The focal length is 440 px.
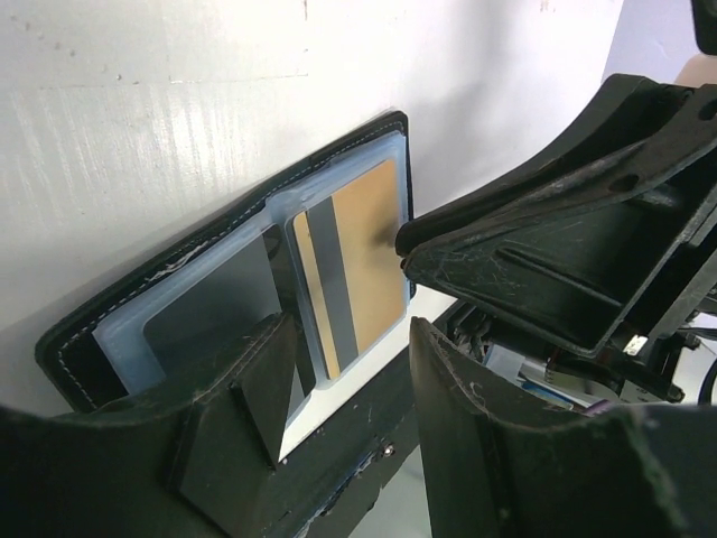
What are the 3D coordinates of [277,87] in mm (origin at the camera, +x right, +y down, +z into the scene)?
(-27, -57, 135)

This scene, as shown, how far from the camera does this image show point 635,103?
0.572 feet

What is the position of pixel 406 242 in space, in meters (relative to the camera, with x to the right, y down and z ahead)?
(0.018, -0.013, 0.189)

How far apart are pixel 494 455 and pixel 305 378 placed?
0.464ft

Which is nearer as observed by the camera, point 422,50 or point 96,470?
point 96,470

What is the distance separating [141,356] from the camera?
0.113 meters

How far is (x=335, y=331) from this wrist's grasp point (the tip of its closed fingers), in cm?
3.8

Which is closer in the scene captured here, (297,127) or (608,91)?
(297,127)

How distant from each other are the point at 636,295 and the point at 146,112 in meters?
0.166

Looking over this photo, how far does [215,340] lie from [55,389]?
0.042 meters

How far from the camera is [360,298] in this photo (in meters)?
0.192

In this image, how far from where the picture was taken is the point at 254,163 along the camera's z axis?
137 mm

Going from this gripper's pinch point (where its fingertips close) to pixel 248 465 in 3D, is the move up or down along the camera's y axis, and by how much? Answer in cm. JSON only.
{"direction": "down", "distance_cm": 2.4}

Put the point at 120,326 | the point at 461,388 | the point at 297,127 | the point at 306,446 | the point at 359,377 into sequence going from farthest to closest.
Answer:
the point at 359,377 > the point at 306,446 > the point at 297,127 > the point at 120,326 > the point at 461,388

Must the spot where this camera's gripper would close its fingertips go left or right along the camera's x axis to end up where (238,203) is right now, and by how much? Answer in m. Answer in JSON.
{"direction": "left", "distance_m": 0.035}

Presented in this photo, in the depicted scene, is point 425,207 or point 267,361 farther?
point 425,207

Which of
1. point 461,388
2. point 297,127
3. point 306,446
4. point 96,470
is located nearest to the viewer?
point 96,470

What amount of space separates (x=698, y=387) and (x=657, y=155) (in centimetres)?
26.7

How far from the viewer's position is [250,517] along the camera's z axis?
9.4 centimetres

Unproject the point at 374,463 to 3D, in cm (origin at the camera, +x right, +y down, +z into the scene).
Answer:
(0.8, 13.2, 30.4)

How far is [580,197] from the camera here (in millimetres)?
151

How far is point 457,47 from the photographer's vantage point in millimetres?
216

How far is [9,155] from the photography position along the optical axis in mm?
87

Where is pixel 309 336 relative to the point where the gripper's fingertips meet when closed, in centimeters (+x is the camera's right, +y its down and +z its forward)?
(-1.7, 0.9, 2.6)

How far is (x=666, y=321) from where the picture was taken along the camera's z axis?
0.531 feet

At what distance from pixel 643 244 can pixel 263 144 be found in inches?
5.36
